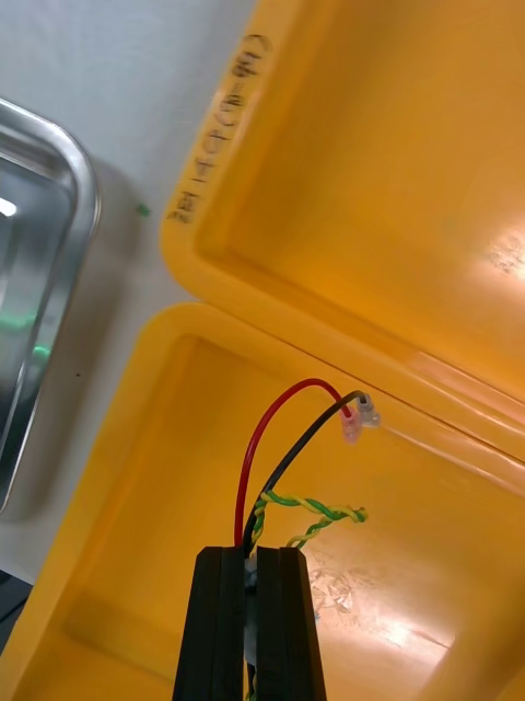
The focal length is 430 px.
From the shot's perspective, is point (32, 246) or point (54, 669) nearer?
point (32, 246)

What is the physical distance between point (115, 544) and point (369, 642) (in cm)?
19.5

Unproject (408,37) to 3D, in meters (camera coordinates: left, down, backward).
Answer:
(-0.079, -0.158, -0.217)

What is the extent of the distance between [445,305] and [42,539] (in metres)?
0.316

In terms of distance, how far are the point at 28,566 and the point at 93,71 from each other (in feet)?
1.091

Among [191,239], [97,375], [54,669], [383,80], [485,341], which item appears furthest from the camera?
[54,669]

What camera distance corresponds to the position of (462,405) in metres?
0.194

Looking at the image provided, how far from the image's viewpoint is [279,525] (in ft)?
0.951

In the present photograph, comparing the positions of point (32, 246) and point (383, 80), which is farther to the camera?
point (32, 246)

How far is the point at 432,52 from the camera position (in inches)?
8.54

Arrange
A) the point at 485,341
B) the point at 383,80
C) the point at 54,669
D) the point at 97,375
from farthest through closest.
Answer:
the point at 54,669
the point at 97,375
the point at 485,341
the point at 383,80

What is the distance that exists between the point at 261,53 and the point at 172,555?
300 mm

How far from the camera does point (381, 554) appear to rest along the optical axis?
289 mm

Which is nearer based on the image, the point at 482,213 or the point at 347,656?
the point at 482,213

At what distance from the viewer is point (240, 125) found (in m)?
0.173

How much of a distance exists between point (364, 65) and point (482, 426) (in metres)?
0.190

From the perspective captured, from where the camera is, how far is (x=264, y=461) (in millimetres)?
279

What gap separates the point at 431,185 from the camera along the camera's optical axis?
0.231m

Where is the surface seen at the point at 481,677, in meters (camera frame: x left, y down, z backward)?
(-0.164, 0.235, -0.307)

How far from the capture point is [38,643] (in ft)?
0.815

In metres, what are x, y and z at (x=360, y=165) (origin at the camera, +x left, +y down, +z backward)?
(-0.058, -0.100, -0.233)

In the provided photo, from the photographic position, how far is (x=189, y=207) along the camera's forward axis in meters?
0.182

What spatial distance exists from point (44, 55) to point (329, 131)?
0.530 feet
